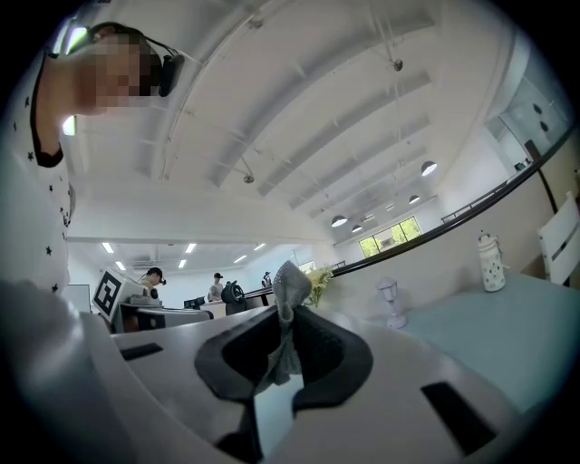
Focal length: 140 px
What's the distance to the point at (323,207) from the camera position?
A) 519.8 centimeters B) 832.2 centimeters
A) 519.8 centimeters
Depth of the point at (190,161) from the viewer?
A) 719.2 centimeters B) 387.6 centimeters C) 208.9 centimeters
C) 208.9 centimeters
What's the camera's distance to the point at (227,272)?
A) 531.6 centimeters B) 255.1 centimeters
A) 531.6 centimeters
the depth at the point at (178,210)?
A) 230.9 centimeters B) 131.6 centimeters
A) 230.9 centimeters
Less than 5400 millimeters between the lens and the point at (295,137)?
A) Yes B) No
A) Yes
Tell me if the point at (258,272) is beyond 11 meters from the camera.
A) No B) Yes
A) No
